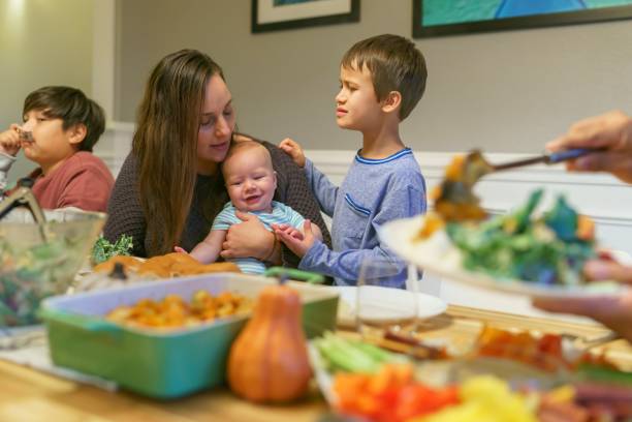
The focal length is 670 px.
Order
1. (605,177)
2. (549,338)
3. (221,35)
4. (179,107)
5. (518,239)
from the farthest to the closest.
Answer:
(221,35) → (605,177) → (179,107) → (549,338) → (518,239)

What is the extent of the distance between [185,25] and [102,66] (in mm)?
532

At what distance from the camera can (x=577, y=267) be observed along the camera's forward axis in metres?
0.66

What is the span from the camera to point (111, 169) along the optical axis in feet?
11.3

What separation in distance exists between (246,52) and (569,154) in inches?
92.4

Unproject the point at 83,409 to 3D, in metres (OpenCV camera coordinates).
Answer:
(-0.25, 0.21, 0.72)

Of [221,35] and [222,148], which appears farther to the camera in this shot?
[221,35]

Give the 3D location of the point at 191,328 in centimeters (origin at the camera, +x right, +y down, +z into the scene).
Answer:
(-13, 13, 72)

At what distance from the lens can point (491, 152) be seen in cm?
242

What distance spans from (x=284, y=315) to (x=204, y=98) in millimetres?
1196

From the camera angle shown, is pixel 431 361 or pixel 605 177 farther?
pixel 605 177

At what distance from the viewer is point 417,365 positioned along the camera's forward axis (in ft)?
2.34

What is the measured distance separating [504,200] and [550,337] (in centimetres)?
164

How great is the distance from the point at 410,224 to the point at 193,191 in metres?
1.21

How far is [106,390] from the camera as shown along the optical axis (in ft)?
2.52

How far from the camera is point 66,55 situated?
4.32 meters

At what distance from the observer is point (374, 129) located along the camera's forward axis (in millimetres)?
2043

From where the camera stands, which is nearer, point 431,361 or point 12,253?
point 431,361

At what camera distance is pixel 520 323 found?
1.16 metres

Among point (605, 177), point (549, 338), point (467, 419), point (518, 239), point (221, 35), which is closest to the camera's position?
point (467, 419)

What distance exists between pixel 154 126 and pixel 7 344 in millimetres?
1057

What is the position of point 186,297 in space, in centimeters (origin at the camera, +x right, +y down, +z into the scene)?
(-19, 12, 96)

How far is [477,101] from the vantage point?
2.46 m
